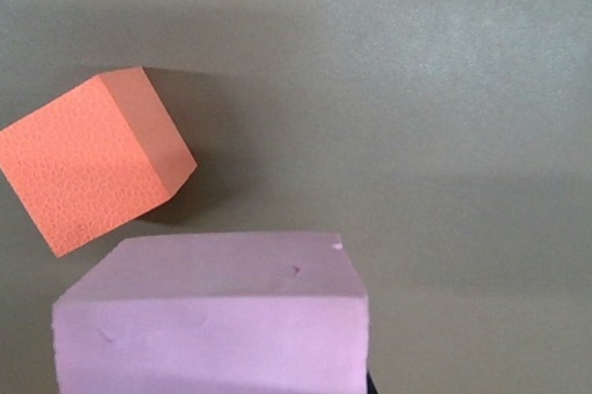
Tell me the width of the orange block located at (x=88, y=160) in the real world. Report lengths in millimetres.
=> 80 mm
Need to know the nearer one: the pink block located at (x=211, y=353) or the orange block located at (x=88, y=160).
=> the pink block
